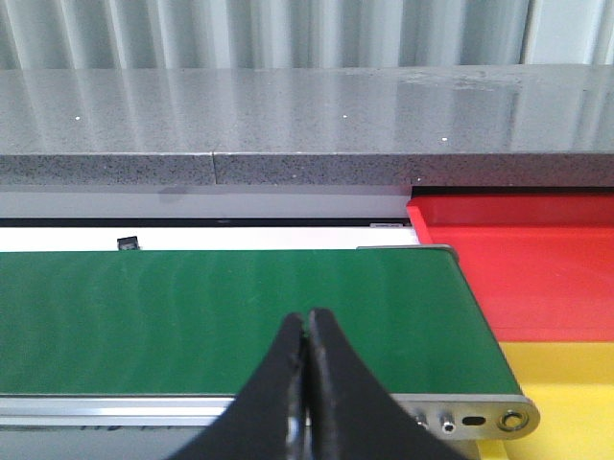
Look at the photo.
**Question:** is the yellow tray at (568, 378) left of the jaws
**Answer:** No.

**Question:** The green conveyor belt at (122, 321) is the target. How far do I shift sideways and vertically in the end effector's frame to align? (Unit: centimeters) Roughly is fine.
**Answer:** Left by 12 cm / down by 10 cm.

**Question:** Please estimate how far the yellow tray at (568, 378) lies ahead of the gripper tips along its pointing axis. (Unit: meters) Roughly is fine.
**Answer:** About 0.18 m.

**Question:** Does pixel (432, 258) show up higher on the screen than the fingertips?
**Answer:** Yes.

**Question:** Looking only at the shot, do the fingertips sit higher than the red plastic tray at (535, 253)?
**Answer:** No.

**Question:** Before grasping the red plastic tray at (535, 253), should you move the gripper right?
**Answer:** Yes.

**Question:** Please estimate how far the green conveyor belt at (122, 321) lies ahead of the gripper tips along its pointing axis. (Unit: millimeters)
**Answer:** About 163 mm.

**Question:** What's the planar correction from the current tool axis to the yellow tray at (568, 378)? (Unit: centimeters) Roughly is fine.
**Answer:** Right by 18 cm / down by 15 cm.

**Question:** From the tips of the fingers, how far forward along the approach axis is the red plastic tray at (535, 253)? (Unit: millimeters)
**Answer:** About 351 mm.

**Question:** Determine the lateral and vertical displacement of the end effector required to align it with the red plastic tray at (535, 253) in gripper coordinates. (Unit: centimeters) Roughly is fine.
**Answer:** Right by 23 cm / down by 13 cm.

